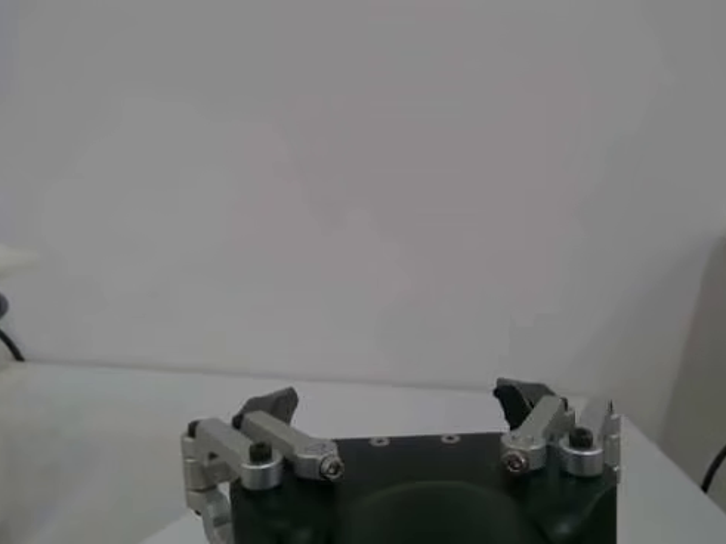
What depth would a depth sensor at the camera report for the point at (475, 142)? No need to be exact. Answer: around 21 inches
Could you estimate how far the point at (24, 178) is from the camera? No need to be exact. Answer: around 23 inches
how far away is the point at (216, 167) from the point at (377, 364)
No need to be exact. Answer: around 12 inches
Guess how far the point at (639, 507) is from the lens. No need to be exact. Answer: around 15 inches
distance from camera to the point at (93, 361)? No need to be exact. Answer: around 24 inches
